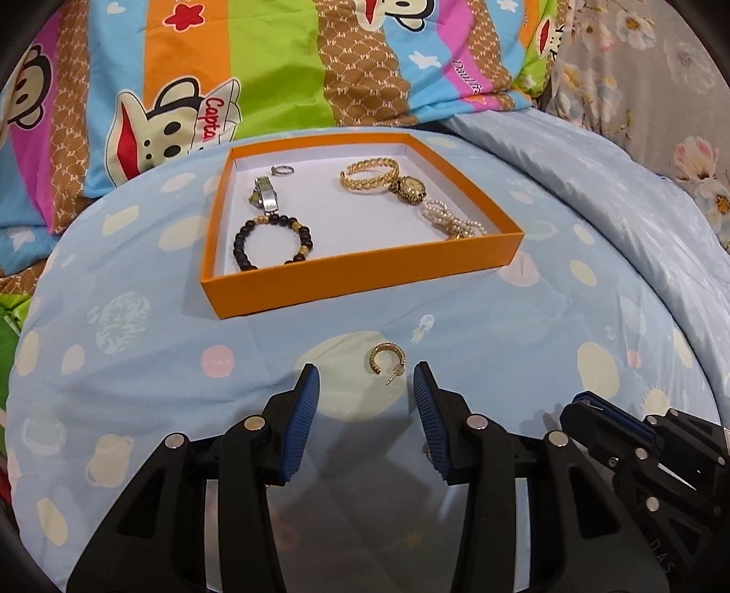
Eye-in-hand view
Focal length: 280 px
From where this photo was taken, how far away is the point at (378, 82) (centimetres)? The point at (378, 82) has a depth from the camera of 36.8 centimeters.
Quick sanity check: the point at (505, 80) more than 100 centimeters out from the camera? no
I want to know how far the point at (478, 203) is from the camera. In centimetres, please. The distance from the camera to the point at (478, 203) is 21.3 centimeters.
Is the distance from the camera to the point at (513, 390) greater than the distance to the point at (387, 77)? no
